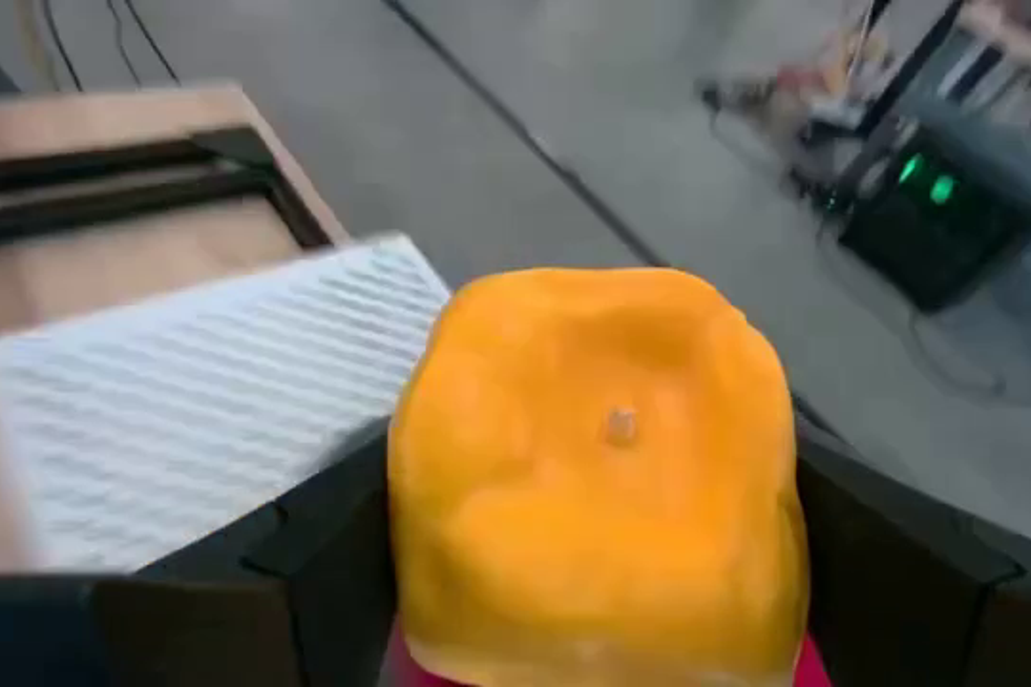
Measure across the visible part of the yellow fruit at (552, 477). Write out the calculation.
Actual size ≈ 5.7 cm
Opposite edges: (388, 477), (795, 477)
Apparent size = 795 - 388 = 407 px
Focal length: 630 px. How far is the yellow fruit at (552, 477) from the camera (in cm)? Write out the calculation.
Depth = focal length × actual size / apparent size = 630 × 5.7 / 407 = 8.8 cm
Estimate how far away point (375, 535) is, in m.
0.081
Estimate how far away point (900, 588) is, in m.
0.070
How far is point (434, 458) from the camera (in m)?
0.084
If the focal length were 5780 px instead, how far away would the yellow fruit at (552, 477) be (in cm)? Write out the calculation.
Depth = focal length × actual size / apparent size = 5780 × 5.7 / 407 = 80.9 cm
